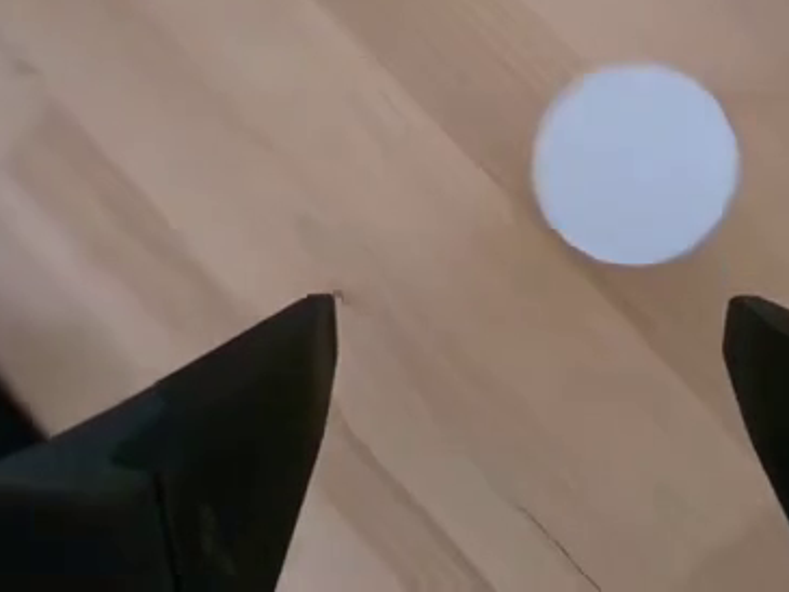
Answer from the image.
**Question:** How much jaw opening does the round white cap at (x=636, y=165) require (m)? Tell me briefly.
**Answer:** The round white cap at (x=636, y=165) is roughly 0.045 metres across.

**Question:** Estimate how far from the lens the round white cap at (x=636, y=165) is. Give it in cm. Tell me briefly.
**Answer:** Measured from the camera, the round white cap at (x=636, y=165) is 15.4 centimetres away.

